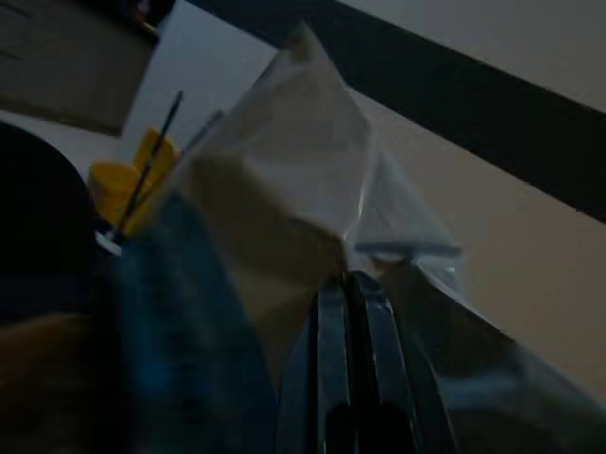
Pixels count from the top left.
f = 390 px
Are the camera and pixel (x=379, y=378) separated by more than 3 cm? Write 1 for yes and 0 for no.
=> 1
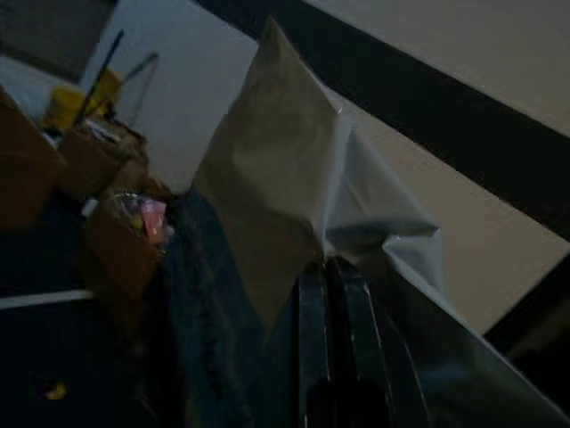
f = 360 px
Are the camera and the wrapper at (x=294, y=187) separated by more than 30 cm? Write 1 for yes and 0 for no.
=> 0
